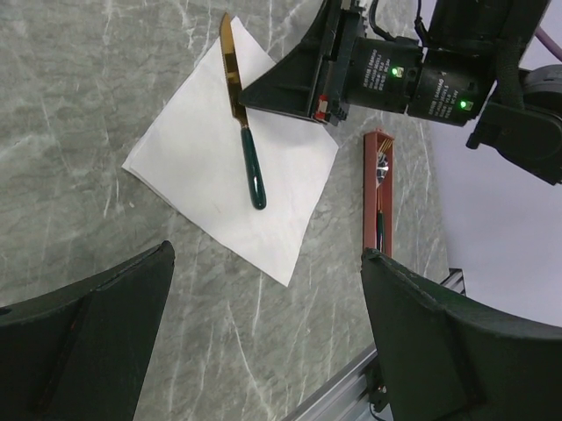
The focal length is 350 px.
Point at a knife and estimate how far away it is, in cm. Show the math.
Position in the image: (226, 39)
Edges: (222, 20), (260, 208)
Span in the image = √((260 - 222)² + (208 - 20)²) = 192 px
Physical span ≈ 18.9 cm
Depth = focal length · physical span / span in the image = 350 · 18.9 / 192 = 34.5 cm
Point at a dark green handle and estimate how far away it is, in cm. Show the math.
Position in the image: (250, 155)
Edges: (246, 127), (260, 209)
Span in the image = √((260 - 246)² + (209 - 127)²) = 83 px
Physical span ≈ 8.2 cm
Depth = focal length · physical span / span in the image = 350 · 8.2 / 83 = 34.6 cm
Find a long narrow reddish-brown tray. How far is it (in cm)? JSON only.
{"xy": [373, 139], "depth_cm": 48.5}
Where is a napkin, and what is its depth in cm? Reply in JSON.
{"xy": [188, 157], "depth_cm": 30.5}
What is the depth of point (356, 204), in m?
0.481
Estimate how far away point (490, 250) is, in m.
0.689
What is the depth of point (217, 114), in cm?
32.7
